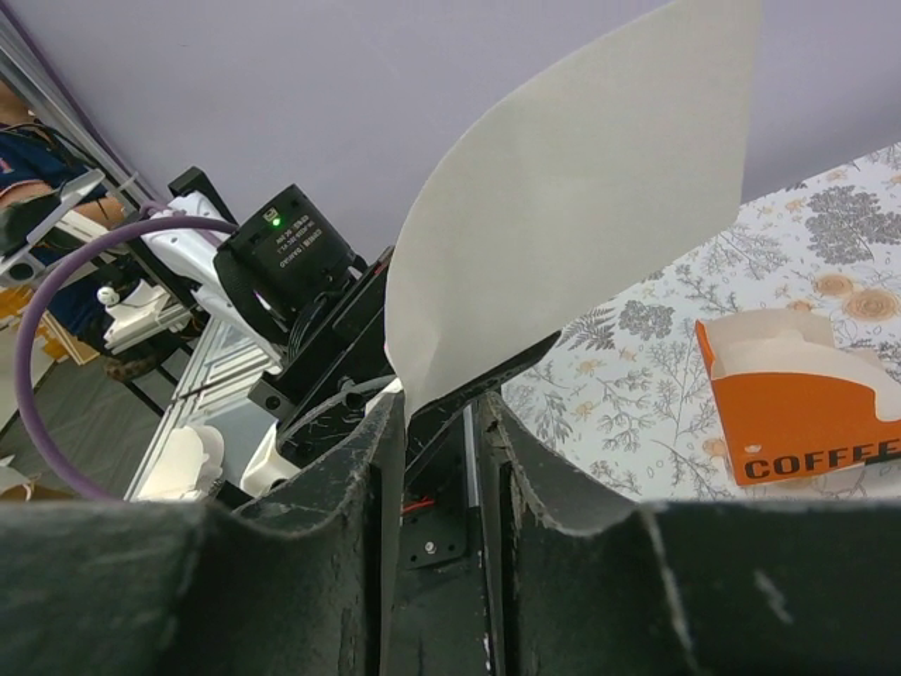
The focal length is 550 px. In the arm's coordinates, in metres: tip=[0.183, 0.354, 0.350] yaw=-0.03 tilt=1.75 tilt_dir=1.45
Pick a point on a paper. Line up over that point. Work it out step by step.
Paper: at (532, 221)
Going straight down, the gripper lands at: (440, 405)
Error right in the picture ≈ 0.040 m
Error up in the picture ≈ 0.014 m
Picture right, in the arm's axes = (cos(yaw), sin(yaw)) = (cos(-0.03), sin(-0.03)) = (1.000, -0.030)
Picture up, in the arm's axes = (-sin(yaw), cos(yaw)) = (0.030, 1.000)
Move = error right × picture right + error up × picture up = 0.040 × (1.000, -0.030) + 0.014 × (0.030, 1.000) = (0.040, 0.013) m
Target = tip + move = (0.183, 0.354) + (0.040, 0.013) = (0.223, 0.367) m
Length of the move = √(0.040² + 0.013²) = 0.042 m
Lined up to begin with (within 0.02 m)? 0.042 ≥ 0.02, so no
